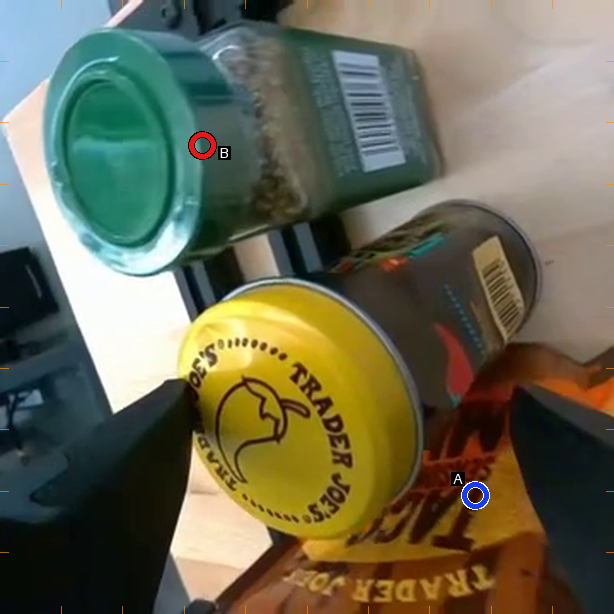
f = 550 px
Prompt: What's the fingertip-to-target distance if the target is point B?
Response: 5.6cm.

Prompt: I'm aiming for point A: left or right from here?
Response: Right.

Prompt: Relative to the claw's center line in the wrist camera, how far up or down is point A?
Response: Down 2.4cm.

